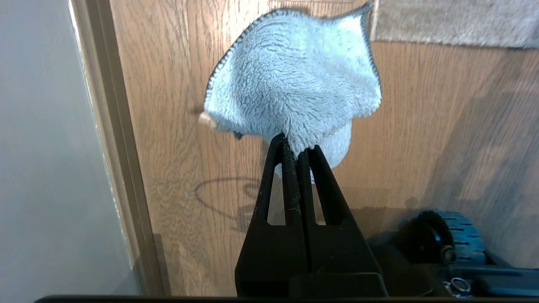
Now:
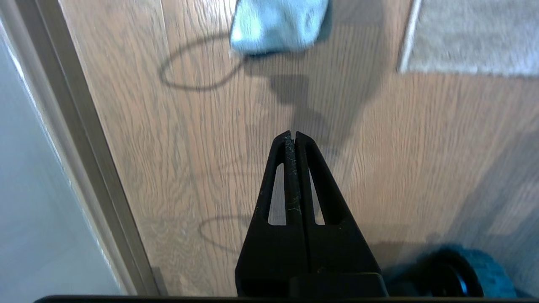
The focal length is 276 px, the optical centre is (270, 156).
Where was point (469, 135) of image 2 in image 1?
[431, 99]
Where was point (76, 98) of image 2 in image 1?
[109, 55]
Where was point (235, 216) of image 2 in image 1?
[233, 178]
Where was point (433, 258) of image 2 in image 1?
[414, 224]
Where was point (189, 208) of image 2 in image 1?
[193, 168]
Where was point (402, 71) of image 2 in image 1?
[371, 41]
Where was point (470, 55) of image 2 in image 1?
[423, 27]
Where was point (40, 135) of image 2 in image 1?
[80, 77]
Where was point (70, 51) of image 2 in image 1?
[109, 18]
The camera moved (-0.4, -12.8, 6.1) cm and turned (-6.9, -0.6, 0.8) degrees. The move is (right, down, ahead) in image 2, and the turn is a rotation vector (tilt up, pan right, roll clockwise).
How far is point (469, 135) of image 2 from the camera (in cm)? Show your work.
Same point in image 1: (431, 99)
Lens distortion: small
Corrected for the turn = (431, 99) rotated by (6.9, 0.6, -0.8) degrees = (439, 60)
Disparity in y = 60 - 135 = -75 px
Pixels from centre = 60 - 156 = -96 px
Depth = (focal length * move down - pixels from centre * move ahead) / disparity = (276 * (-12.8) - (-96) * 6.1) / (-75) = (-3532.8 - (-585.6)) / (-75) = -2947.2 / (-75) = 39.3 cm
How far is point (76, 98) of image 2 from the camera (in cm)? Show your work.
Same point in image 1: (109, 55)
Lens distortion: small
Corrected for the turn = (109, 55) rotated by (6.9, 0.6, -0.8) degrees = (103, 19)
Disparity in y = 19 - 98 = -79 px
Pixels from centre = 19 - 156 = -137 px
Depth = (focal length * move down - pixels from centre * move ahead) / disparity = (276 * (-12.8) - (-137) * 6.1) / (-79) = (-3532.8 - (-835.7)) / (-79) = -2697.1 / (-79) = 34.1 cm
